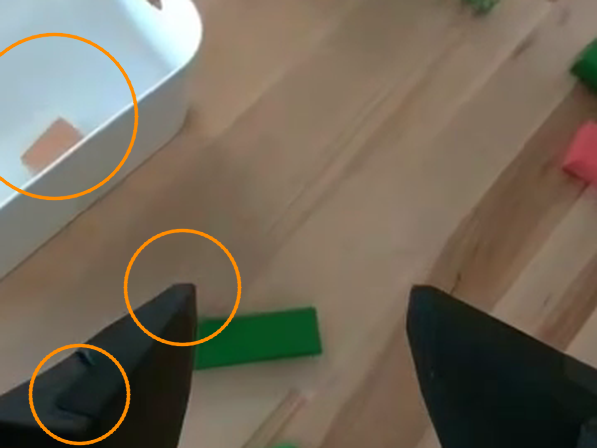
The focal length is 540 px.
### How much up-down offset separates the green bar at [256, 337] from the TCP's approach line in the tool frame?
9.2 centimetres down in the tool frame.

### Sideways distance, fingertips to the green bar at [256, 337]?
1.4 centimetres to the left, approximately.

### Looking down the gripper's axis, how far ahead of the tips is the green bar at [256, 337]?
Still 13.6 centimetres.

